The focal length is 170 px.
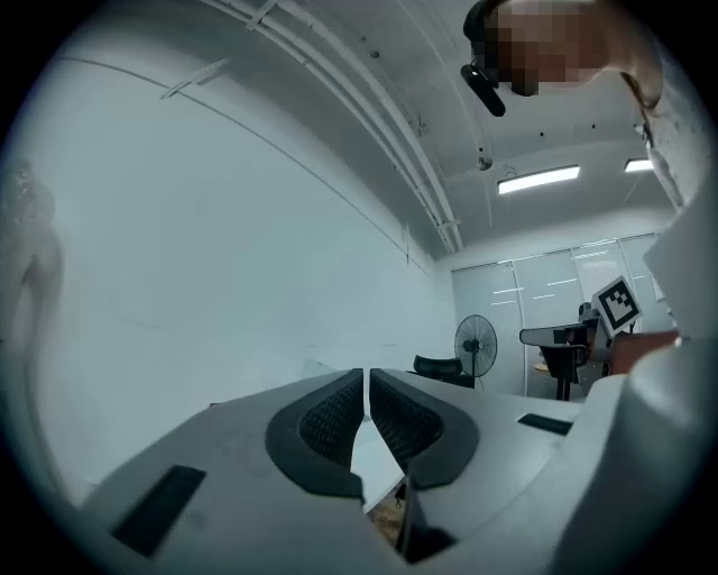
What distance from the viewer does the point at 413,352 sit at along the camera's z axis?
1.799 m

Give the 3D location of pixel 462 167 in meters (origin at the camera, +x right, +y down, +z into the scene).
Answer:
(1.551, -1.812, 2.065)

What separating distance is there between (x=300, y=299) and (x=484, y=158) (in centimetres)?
228.9

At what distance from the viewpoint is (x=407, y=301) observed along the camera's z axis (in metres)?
1.877

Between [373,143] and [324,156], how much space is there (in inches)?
46.36

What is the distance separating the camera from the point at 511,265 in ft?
7.790

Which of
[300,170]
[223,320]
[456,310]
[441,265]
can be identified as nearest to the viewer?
[223,320]

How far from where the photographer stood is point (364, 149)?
1.764 metres

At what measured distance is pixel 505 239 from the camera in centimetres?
252.6

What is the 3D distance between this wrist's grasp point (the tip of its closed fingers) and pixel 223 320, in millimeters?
698

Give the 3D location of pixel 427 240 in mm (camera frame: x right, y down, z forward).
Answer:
(1321, -895, 3196)

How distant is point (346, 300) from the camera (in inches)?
43.52

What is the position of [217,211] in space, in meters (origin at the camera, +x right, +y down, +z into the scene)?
(-0.613, -0.314, 0.555)

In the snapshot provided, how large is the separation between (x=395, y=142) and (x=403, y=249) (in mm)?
1175

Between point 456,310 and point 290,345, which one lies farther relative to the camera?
point 456,310

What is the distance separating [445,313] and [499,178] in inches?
97.88

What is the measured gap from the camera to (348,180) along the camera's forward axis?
1.403 meters

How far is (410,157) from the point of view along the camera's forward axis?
1520 mm

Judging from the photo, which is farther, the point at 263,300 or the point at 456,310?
the point at 456,310

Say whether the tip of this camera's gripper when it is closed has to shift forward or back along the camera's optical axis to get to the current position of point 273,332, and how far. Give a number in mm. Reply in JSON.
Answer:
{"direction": "forward", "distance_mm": 585}

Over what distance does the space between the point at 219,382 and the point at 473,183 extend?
3.652m

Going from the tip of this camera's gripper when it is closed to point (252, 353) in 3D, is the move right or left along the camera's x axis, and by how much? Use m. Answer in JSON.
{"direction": "left", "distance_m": 0.460}

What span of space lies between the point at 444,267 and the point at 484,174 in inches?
69.63

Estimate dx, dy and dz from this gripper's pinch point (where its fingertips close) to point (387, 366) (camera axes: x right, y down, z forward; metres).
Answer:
(0.212, 0.639, 1.246)

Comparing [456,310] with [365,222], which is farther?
[456,310]

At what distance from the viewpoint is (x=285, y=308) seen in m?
0.767

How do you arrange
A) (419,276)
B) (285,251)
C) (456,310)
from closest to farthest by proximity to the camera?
(285,251) < (419,276) < (456,310)
